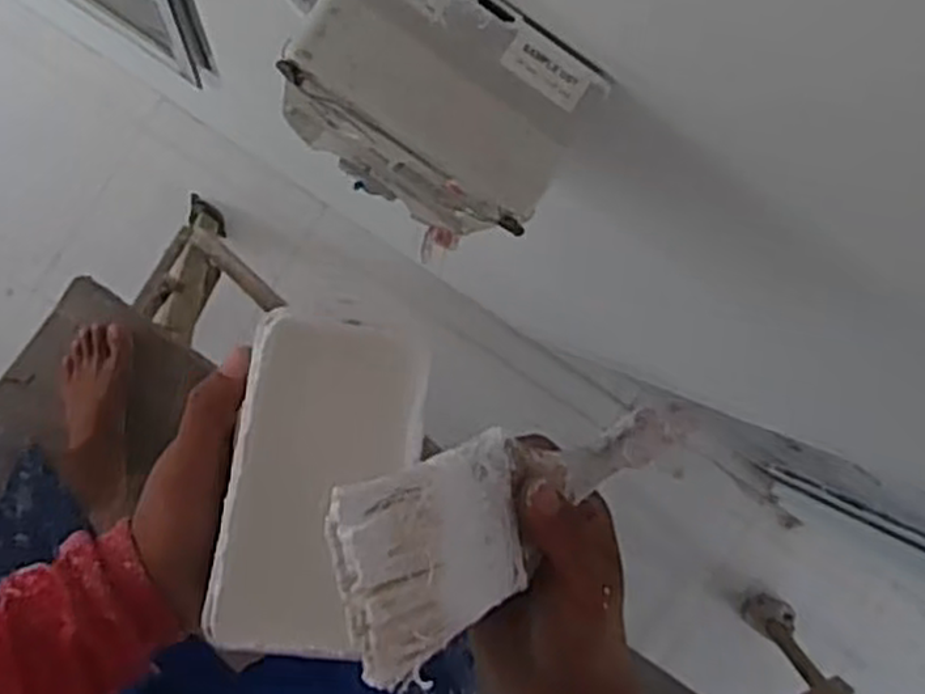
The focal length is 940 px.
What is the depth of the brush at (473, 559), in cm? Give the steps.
Edge pixels: (374, 689), (668, 409)
Actual span parallel to the image plane ≈ 17.8 cm
Span in the image = √((668 - 374)² + (689 - 409)²) = 406 px
Distance from the camera = focal length · actual span / span in the image = 940 · 17.8 / 406 = 41.2 cm
